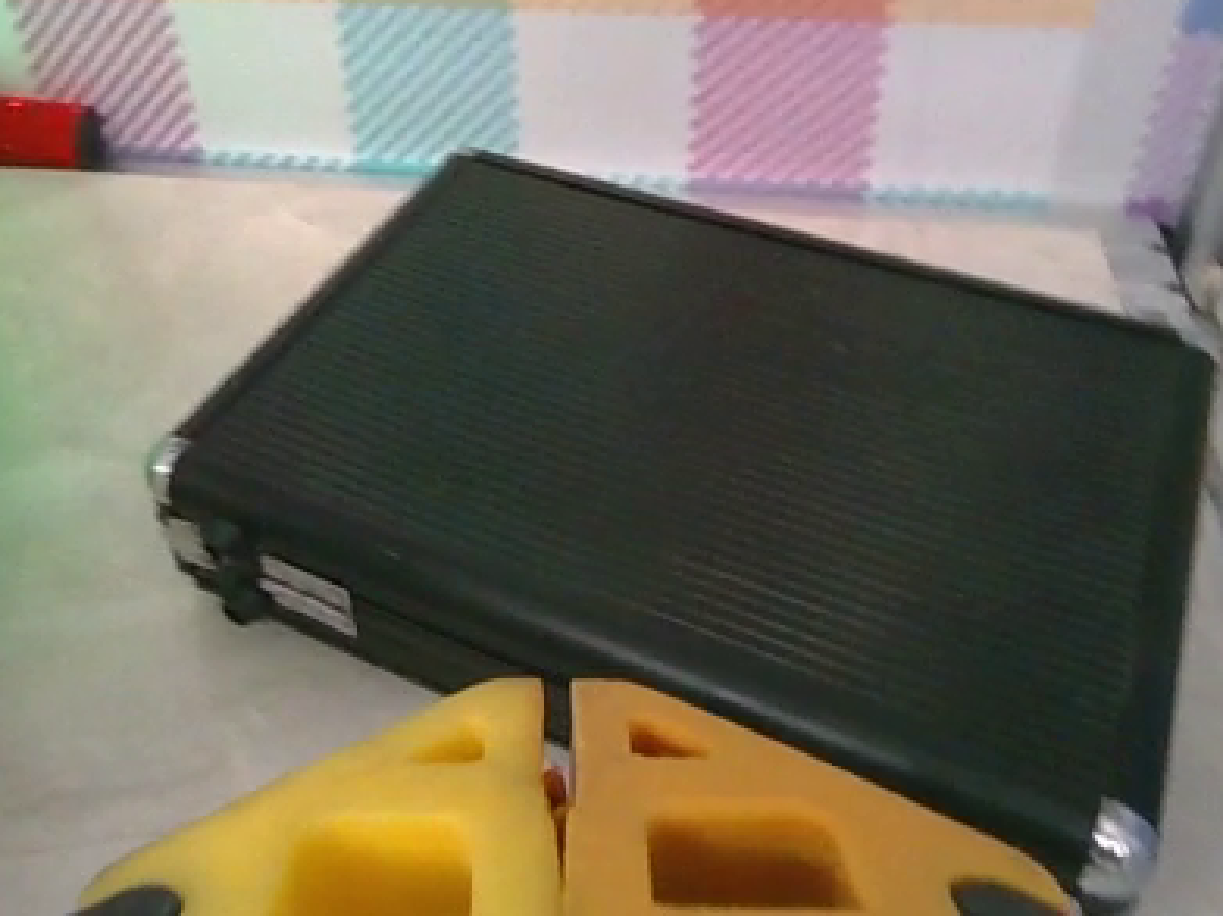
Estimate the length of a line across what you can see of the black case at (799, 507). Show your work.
Real size ~ 29.1 cm
Endpoints: (265, 345), (1181, 624)
Size in pixels = sqrt((1181 - 265)**2 + (624 - 345)**2) = 958 px
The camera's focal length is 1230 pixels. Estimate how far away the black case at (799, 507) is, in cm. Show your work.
Distance from the camera = focal length * real size / size in pixels = 1230 * 29.1 / 958 = 37.4 cm
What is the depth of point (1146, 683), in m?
0.311
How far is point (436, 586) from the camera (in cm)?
34.7
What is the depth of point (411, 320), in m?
0.431
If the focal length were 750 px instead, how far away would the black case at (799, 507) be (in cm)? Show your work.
Distance from the camera = focal length * real size / size in pixels = 750 * 29.1 / 958 = 22.8 cm
